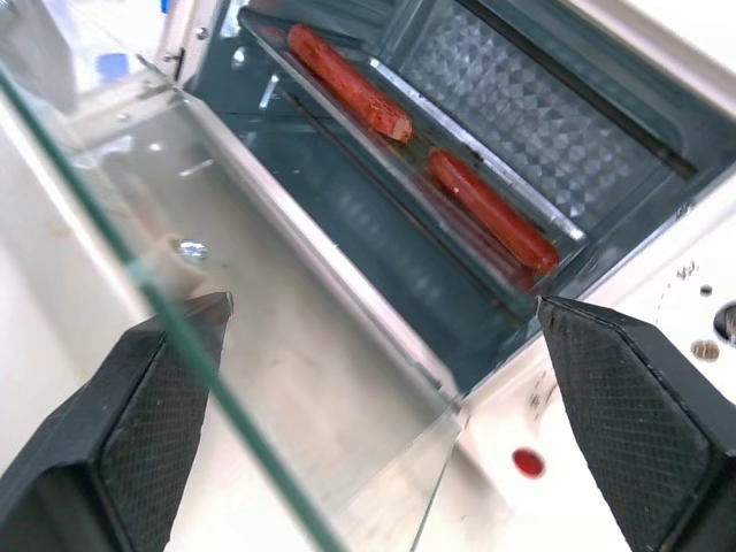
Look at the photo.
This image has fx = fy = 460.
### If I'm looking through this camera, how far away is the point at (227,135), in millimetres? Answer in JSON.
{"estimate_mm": 283}

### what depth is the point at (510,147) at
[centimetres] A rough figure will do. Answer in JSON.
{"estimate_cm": 33}

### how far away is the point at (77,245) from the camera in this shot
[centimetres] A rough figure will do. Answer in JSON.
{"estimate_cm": 24}

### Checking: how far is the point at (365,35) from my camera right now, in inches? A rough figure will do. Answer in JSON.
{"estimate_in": 14}

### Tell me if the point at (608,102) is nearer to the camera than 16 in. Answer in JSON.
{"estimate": true}

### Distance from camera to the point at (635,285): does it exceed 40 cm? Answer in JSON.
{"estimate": false}

